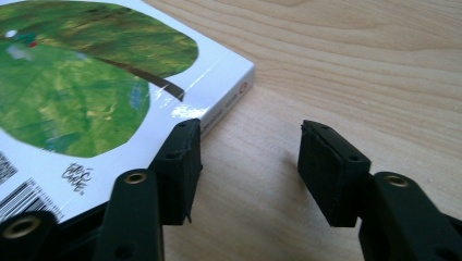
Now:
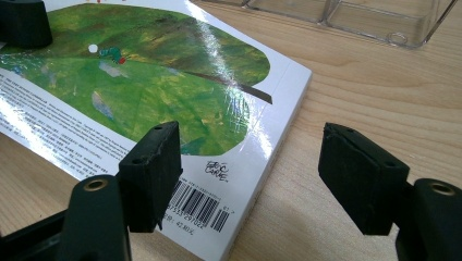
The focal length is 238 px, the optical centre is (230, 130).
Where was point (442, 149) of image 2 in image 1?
[394, 93]
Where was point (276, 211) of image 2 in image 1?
[219, 173]
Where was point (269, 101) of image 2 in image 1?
moved
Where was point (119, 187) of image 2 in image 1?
on the gripper
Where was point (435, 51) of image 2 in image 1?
out of view
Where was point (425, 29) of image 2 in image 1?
out of view
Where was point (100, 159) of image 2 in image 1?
out of view
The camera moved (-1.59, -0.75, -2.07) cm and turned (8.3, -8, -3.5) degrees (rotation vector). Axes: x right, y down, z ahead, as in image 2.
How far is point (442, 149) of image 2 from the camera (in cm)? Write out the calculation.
Same point in image 1: (394, 93)
Lens distortion: small
Without the rotation = (394, 93) rotated by (-8.3, 8, 3.5) degrees = (448, 138)
Parallax in y = 138 - 149 = -11 px
Pixels from centre = 138 - 130 = 8 px
Depth = (focal length * move down - pixels from centre * move ahead) / parallax = (238 * (-0.75) - 8 * (-2.07)) / (-11) = (-178.5 - (-16.56)) / (-11) = -161.94 / (-11) = 14.7 cm
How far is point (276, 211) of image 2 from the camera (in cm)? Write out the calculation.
Same point in image 1: (219, 173)
Lens distortion: small
Without the rotation = (219, 173) rotated by (-8.3, 8, 3.5) degrees = (249, 210)
Parallax in x = 249 - 276 = -27 px
Pixels from centre = 249 - 230 = 19 px
Depth = (focal length * move right - pixels from centre * move ahead) / parallax = (238 * (-1.59) - 19 * (-2.07)) / (-27) = (-378.42 - (-39.33)) / (-27) = -339.09 / (-27) = 12.6 cm
